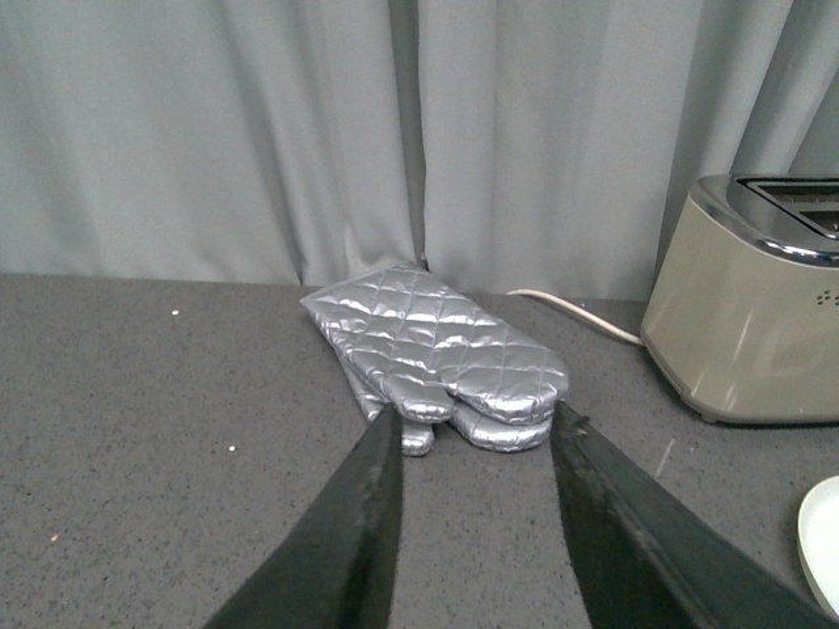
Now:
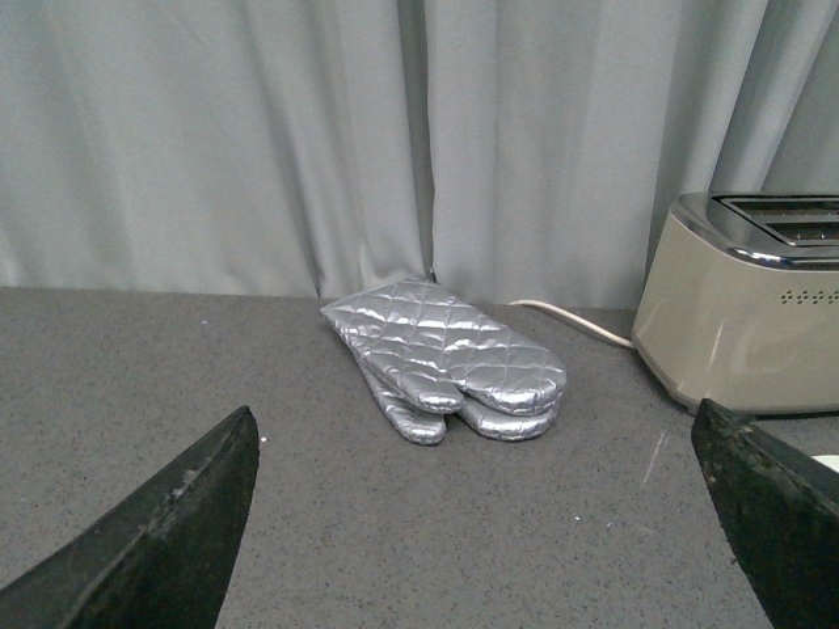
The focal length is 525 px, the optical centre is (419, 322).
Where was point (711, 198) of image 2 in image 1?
[735, 181]
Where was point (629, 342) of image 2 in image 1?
[638, 339]
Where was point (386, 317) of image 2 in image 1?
[371, 310]
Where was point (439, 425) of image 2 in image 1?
[426, 434]
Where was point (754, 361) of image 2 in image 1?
[779, 366]
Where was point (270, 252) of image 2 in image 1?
[247, 236]
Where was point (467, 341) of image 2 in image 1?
[460, 337]
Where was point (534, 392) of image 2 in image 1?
[532, 399]
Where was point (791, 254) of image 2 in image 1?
[828, 249]
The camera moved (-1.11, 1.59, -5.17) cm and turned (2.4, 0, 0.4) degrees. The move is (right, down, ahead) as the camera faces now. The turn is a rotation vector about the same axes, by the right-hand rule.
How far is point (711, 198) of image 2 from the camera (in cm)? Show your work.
Same point in image 1: (735, 181)
Lens distortion: small
Without the rotation = (735, 181) rotated by (-2.4, 0, -0.4) degrees = (731, 202)
Shift in x = 731 - 711 = 20 px
Pixels from centre = 731 - 419 = 312 px
Depth = (focal length * move right - pixels from centre * move ahead) / shift = (525 * (-1.11) - 312 * (-5.17)) / 20 = (-582.75 - (-1613.04)) / 20 = 1030.29 / 20 = 51.5 cm
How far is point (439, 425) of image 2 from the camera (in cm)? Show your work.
Same point in image 1: (426, 434)
Lens distortion: small
Without the rotation = (426, 434) rotated by (-2.4, 0, -0.4) degrees = (427, 457)
Shift in y = 457 - 425 = 32 px
Pixels from centre = 457 - 322 = 135 px
Depth = (focal length * move down - pixels from centre * move ahead) / shift = (525 * 1.59 - 135 * (-5.17)) / 32 = (834.75 - (-697.95)) / 32 = 1532.7 / 32 = 47.9 cm
